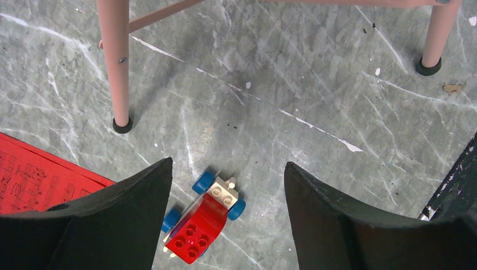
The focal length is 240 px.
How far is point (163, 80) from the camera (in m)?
0.274
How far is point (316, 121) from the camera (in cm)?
27.6
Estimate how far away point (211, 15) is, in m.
0.260
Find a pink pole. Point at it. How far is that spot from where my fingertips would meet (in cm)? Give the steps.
Where the fingertips would meet: pixel (227, 165), depth ≈ 14.9 cm
Pink pole: pixel (444, 12), depth ≈ 20.8 cm
Forward = object depth - fingertip depth = 20.8 - 14.9 = 5.9 cm
Right of the fingertips ≈ 18.5 cm
Down from the fingertips ≈ -12.4 cm
Total distance = √(forward² + right² + down²) = √(5.9² + 18.5² + (-12.4)²) = 23.0 cm
